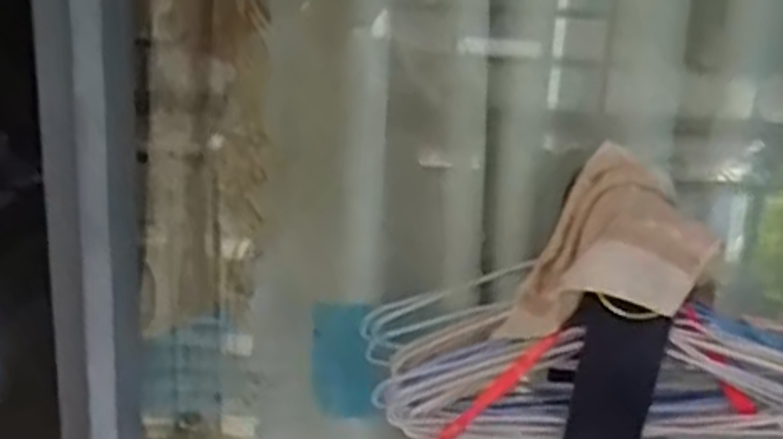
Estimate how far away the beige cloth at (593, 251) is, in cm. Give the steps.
Endpoints: (612, 141), (508, 338)
Real size ~ 19.6 cm
Size in pixels = sqrt((612 - 508)**2 + (338 - 141)**2) = 223 px
Focal length ~ 960 px
Distance = focal length * real size / size in pixels = 960 * 19.6 / 223 = 84.4 cm
